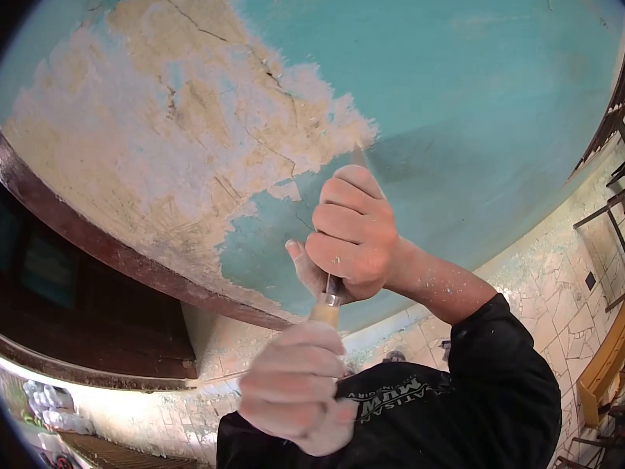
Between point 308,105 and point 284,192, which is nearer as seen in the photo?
point 308,105

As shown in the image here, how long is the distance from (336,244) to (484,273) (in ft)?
4.627

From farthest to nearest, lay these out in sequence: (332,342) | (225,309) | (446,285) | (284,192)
(225,309) > (446,285) > (284,192) > (332,342)

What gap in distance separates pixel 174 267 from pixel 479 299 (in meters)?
0.366

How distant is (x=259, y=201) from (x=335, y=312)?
0.375 ft

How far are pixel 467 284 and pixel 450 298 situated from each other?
3.6 centimetres

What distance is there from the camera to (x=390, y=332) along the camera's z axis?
1.210m

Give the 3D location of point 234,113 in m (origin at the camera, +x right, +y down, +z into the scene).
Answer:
(-0.051, -0.075, 0.132)

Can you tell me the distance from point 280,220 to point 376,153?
11.4 centimetres

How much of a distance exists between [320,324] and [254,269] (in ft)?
0.586

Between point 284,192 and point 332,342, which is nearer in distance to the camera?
point 332,342

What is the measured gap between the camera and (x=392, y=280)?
204 mm

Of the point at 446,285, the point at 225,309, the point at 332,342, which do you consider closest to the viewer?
the point at 332,342

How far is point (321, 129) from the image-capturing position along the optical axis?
0.556ft

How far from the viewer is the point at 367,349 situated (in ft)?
3.927

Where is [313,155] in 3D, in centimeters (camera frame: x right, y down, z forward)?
(0.1, -6.4, 18.8)

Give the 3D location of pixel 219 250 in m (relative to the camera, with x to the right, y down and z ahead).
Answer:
(-0.099, 0.017, 0.242)

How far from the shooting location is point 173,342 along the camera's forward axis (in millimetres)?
1142

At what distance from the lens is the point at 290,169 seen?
0.191 m

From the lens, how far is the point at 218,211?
0.196 m

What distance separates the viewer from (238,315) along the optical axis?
422mm

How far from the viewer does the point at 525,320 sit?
97.5 centimetres
